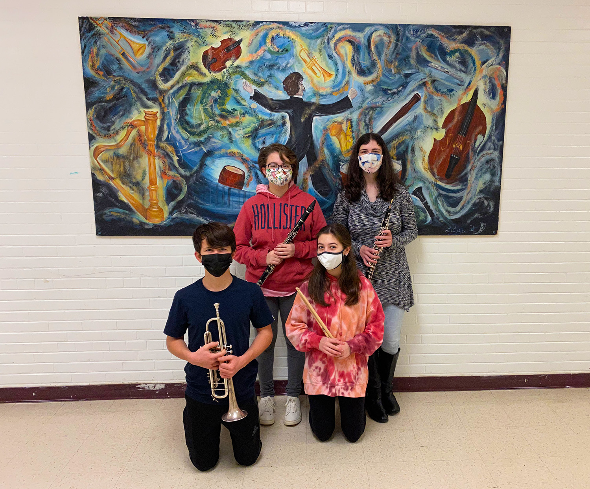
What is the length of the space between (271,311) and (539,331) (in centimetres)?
183

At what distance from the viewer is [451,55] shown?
2525mm

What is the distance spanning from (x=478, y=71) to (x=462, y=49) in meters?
0.16

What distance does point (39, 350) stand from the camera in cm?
270

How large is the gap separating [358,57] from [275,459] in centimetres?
227

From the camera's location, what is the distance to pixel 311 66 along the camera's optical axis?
2494 mm

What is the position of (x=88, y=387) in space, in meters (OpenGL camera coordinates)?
(-1.33, -0.92, -2.73)

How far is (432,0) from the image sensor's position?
248cm

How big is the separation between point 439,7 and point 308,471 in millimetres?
2655

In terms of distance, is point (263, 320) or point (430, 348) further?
point (430, 348)

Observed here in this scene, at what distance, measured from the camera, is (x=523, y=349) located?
2.83 meters

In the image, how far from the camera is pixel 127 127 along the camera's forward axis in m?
2.51

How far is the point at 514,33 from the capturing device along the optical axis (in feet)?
8.29

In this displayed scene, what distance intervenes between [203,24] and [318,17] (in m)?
0.67

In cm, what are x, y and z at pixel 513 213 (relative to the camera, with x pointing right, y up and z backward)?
(139, 20, -270)

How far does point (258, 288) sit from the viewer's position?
2.09m

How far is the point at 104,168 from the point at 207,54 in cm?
92

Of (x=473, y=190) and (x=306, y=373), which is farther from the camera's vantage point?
(x=473, y=190)

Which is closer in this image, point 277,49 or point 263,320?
point 263,320

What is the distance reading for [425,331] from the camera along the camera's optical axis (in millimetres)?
2791

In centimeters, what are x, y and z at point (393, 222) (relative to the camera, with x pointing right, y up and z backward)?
(55, 12, -237)
